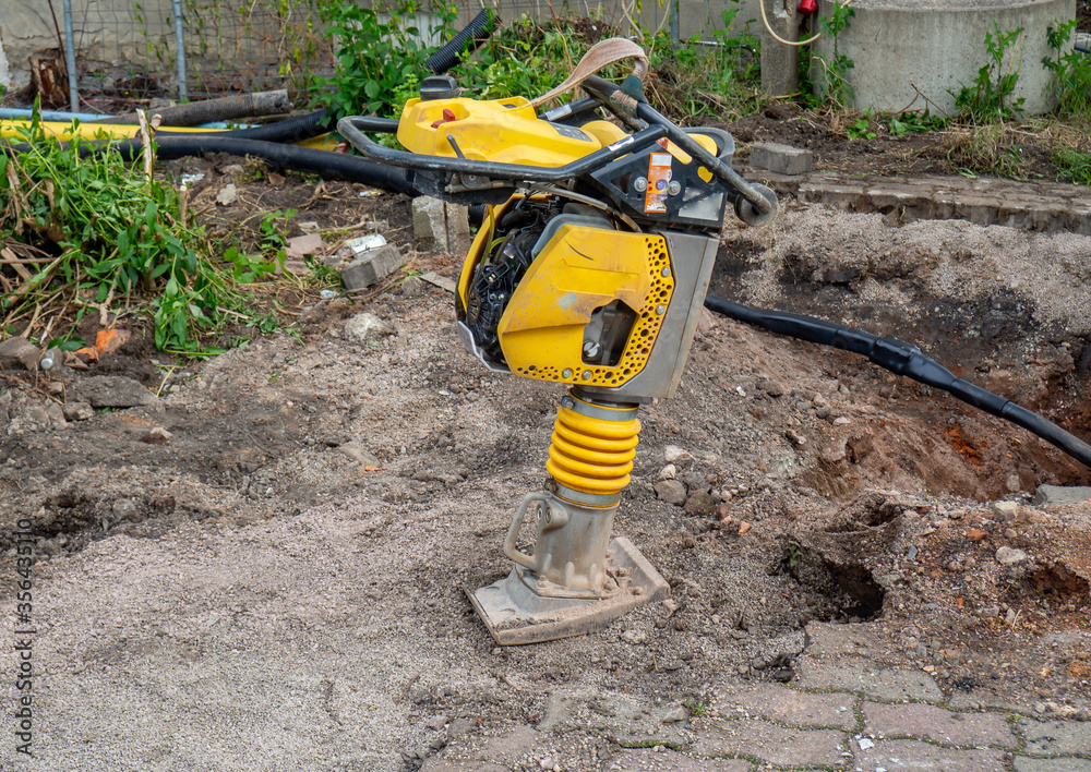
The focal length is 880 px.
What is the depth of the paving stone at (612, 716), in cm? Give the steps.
Endpoints: (546, 709), (688, 736)
Physical size ≈ 32.5 cm
Size in pixels = sqrt((688 - 546)^2 + (736 - 709)^2) = 145 px
Depth = focal length * physical size / size in pixels = 880 * 32.5 / 145 = 197.2 cm
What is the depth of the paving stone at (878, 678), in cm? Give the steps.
Endpoints: (796, 670), (941, 691)
Physical size ≈ 34.0 cm
Size in pixels = sqrt((941 - 796)^2 + (691 - 670)^2) = 147 px
Depth = focal length * physical size / size in pixels = 880 * 34.0 / 147 = 203.5 cm
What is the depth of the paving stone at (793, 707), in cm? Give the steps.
Endpoints: (713, 706), (857, 721)
Physical size ≈ 32.6 cm
Size in pixels = sqrt((857 - 713)^2 + (721 - 706)^2) = 145 px
Depth = focal length * physical size / size in pixels = 880 * 32.6 / 145 = 197.8 cm
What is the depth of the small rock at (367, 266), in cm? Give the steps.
Endpoints: (342, 279), (401, 255)
Physical size ≈ 30.7 cm
Size in pixels = sqrt((401 - 342)^2 + (279 - 255)^2) = 64 px
Depth = focal length * physical size / size in pixels = 880 * 30.7 / 64 = 422.1 cm
